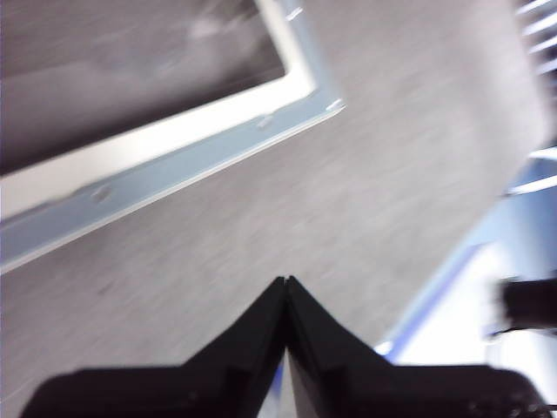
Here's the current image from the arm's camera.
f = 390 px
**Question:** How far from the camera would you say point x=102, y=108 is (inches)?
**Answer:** It's roughly 10.4in from the lens.

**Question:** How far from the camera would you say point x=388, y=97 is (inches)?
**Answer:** It's roughly 18.3in from the lens.

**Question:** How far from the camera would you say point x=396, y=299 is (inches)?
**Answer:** It's roughly 16.5in from the lens.

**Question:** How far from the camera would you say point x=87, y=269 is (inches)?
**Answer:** It's roughly 9.6in from the lens.

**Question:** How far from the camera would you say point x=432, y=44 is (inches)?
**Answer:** It's roughly 21.5in from the lens.

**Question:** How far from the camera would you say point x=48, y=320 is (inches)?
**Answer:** It's roughly 8.9in from the lens.

